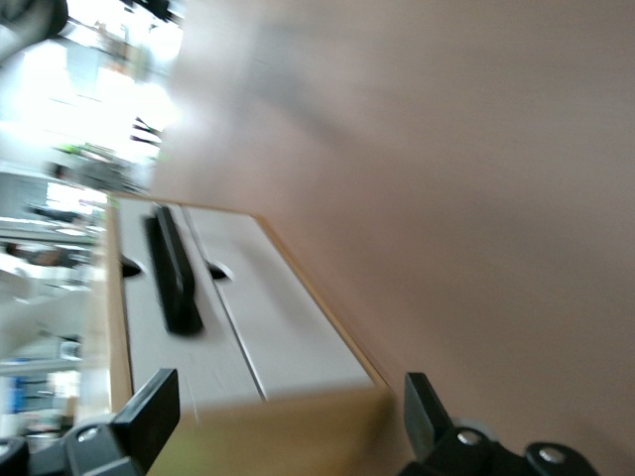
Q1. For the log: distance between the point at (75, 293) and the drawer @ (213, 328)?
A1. 69.8 cm.

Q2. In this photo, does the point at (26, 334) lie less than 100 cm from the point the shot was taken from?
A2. Yes.

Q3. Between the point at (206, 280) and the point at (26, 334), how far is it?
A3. 63.1 cm.

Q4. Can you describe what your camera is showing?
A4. Between my black gripper fingers is a wood-edged unit with two white panels and a long black object on one of them, beside a broad brownish surface, with a bright, blurry, cluttered room on the left.

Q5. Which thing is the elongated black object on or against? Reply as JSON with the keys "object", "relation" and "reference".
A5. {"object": "elongated black object", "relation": "on", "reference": "white panel of the wood-edged unit"}

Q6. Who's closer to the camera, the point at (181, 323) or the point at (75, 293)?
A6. The point at (181, 323).

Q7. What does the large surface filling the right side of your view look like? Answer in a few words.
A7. A smooth, plain brownish surface

